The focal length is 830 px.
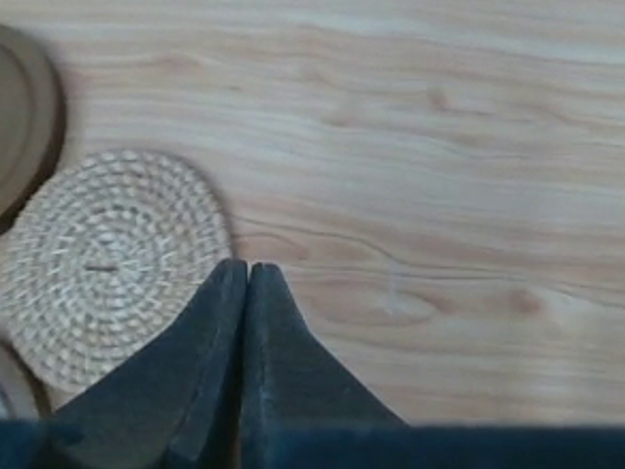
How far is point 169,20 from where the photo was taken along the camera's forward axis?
13.98 inches

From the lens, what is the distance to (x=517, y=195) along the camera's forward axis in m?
0.300

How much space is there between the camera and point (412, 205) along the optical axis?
308 mm

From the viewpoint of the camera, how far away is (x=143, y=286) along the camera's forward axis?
31.8 cm

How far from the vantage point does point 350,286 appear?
304 mm

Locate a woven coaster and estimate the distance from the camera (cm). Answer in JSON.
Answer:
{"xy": [111, 267], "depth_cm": 32.4}

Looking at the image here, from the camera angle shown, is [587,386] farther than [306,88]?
No

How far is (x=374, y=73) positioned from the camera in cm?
32.6

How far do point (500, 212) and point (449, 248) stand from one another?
0.022 m

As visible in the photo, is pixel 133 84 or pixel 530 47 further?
pixel 133 84

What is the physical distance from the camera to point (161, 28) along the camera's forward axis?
0.355 m

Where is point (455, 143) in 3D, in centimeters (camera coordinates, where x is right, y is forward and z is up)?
(5.3, 31.0, 3.4)

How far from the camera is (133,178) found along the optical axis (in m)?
0.330

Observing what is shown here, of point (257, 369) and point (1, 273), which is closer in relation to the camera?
point (257, 369)

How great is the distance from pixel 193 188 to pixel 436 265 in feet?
0.321

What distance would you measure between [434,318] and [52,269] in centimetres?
15.2

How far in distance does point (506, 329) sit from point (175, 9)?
19.4 centimetres

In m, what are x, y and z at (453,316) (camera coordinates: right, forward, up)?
(0.049, 0.293, -0.028)
